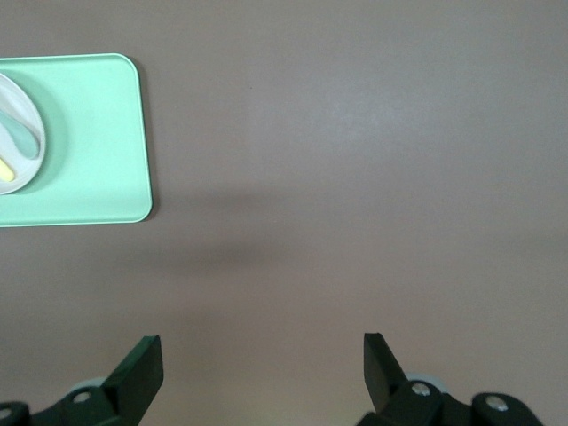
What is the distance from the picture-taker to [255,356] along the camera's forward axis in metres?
0.62

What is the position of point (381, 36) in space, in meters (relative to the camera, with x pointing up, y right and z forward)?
(0.268, 0.143, 0.515)

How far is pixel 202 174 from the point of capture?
56.2 cm

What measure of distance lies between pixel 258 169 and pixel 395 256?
0.889ft

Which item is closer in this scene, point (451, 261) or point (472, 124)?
point (472, 124)

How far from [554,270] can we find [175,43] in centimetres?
71.9

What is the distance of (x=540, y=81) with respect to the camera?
519 millimetres

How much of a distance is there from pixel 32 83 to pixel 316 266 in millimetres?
544

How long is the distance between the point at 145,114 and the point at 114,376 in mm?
510

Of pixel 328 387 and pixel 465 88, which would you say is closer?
pixel 465 88

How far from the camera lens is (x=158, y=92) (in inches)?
21.26

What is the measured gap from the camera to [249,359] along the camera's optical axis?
2.033 feet

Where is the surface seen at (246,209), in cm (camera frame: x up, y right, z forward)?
(0.8, -6.6, 57.0)

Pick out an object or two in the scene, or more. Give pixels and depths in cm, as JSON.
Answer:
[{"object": "tray", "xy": [90, 133], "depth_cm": 55.3}]

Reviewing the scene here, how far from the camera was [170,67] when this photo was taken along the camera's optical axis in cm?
53.2

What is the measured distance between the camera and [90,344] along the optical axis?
0.62 metres

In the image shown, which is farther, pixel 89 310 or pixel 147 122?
pixel 89 310

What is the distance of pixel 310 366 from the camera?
619mm
